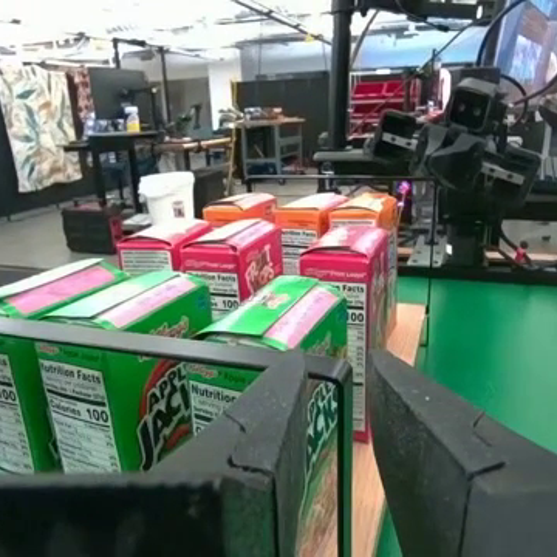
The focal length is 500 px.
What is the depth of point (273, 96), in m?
5.367
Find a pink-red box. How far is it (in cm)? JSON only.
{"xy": [149, 248], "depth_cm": 32.8}
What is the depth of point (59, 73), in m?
5.770
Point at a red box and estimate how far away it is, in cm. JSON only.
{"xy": [231, 257], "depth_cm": 30.6}
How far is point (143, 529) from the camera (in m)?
0.037
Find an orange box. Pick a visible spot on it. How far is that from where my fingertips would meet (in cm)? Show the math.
Where the fingertips would meet: pixel (338, 371), depth ≈ 11.0 cm
Orange box: pixel (248, 206), depth ≈ 44.1 cm
Ahead = object depth − fingertip depth = 44.1 − 11.0 = 33.1 cm
Right of the fingertips ≈ -4.9 cm
Down from the fingertips ≈ -8.6 cm
Total distance = √(ahead² + right² + down²) = √(33.1² + (-4.9)² + (-8.6)²) = 34.5 cm
